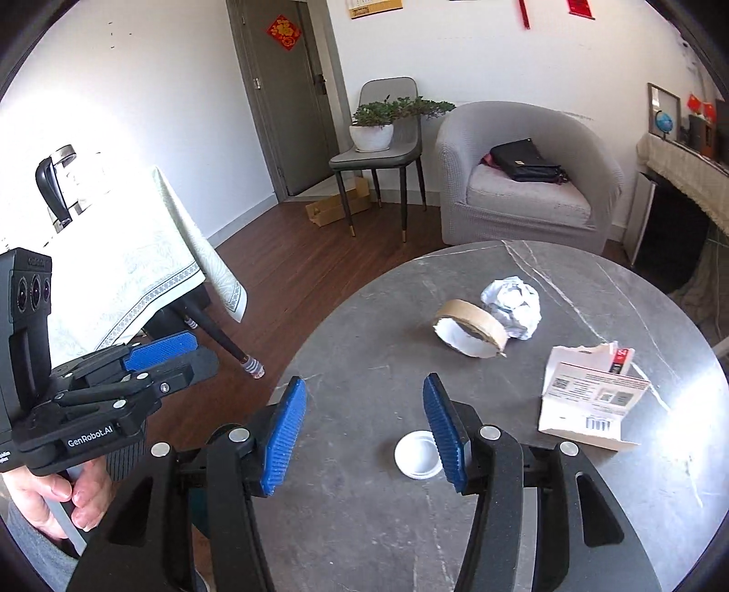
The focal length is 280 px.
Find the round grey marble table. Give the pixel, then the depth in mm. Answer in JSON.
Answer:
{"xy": [374, 355], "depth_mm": 224}

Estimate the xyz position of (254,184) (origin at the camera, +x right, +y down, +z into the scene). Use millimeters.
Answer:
(-878, -982, 1971)

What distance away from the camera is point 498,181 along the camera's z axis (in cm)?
88.5

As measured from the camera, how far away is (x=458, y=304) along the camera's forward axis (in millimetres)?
198

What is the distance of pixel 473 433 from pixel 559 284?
248 millimetres

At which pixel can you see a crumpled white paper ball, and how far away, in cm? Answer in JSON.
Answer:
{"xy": [512, 307], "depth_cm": 19.1}

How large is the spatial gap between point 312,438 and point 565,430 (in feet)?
0.577

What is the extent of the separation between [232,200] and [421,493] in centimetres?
219.9

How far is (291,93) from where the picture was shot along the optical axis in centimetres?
184.4

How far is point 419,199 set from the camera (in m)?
1.644

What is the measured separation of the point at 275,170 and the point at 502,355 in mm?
2351

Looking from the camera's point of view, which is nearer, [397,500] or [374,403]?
[397,500]

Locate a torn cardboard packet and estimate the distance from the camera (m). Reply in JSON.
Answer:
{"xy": [590, 396], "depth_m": 0.134}

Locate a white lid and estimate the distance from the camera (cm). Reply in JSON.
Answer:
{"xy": [417, 454], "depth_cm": 15.7}

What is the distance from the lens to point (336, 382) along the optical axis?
0.212m

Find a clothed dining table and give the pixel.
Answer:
(114, 273)

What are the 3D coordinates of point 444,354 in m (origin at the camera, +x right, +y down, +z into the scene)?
(0.064, 0.037, 0.213)

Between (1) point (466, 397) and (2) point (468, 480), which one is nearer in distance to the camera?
(2) point (468, 480)

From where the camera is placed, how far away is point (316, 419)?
0.619 ft

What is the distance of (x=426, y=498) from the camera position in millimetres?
135

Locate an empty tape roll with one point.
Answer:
[469, 329]

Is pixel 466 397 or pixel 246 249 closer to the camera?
pixel 466 397

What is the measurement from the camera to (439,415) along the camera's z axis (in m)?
0.092
